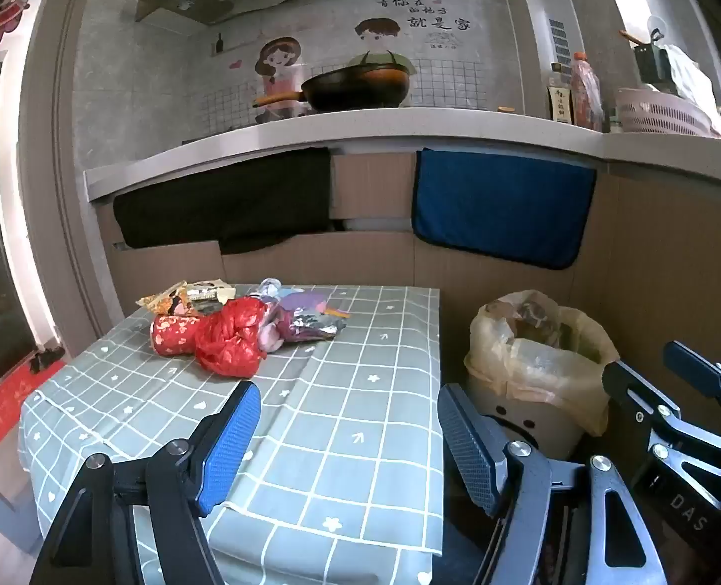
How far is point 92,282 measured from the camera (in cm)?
68.6

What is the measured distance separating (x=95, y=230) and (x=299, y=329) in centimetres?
84.2

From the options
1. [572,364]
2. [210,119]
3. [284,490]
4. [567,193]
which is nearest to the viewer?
[284,490]

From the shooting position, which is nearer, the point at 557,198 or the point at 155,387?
the point at 155,387

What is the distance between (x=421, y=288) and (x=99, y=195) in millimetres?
941

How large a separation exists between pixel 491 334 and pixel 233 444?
377 mm

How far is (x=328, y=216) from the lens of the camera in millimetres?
584

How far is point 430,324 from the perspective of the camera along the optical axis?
50.4cm

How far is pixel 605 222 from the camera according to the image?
1.526 ft

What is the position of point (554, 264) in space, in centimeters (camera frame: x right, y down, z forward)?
(40.1, -6.0, 54.0)

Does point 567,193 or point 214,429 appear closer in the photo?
point 214,429

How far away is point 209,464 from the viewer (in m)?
0.06

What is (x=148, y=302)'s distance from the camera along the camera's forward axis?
41.7 cm

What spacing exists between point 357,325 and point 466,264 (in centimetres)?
26.2

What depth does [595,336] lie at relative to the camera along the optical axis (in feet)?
1.21

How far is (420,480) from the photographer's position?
22.5 centimetres

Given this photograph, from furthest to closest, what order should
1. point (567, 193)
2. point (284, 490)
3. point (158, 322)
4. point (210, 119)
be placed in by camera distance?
point (210, 119), point (567, 193), point (158, 322), point (284, 490)

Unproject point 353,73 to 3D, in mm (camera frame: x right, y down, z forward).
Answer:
(-10, -534, 608)

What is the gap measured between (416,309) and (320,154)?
0.34m

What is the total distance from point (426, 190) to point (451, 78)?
70.8cm

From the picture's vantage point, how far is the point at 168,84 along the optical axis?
85.9cm

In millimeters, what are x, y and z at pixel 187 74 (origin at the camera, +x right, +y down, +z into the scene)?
(-752, -985, 944)

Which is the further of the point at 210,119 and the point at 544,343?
the point at 210,119
